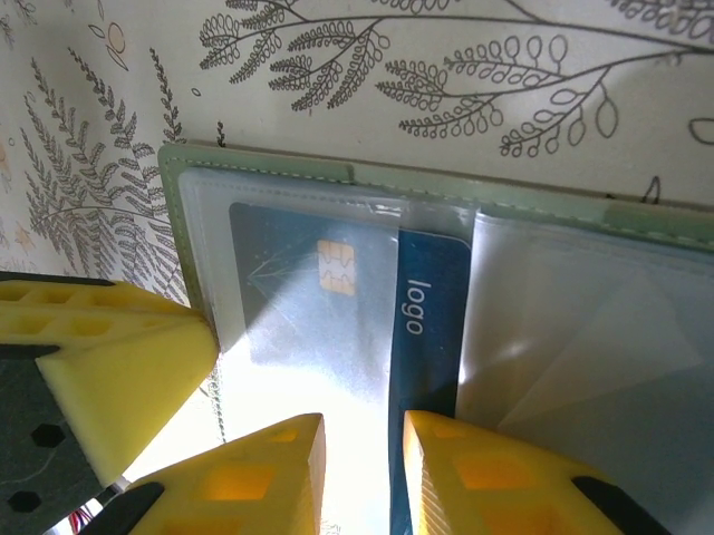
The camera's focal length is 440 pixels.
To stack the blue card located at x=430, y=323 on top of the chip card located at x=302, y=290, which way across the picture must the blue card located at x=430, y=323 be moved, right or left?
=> left
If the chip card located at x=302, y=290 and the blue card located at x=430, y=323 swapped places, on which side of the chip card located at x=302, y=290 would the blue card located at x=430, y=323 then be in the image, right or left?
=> left
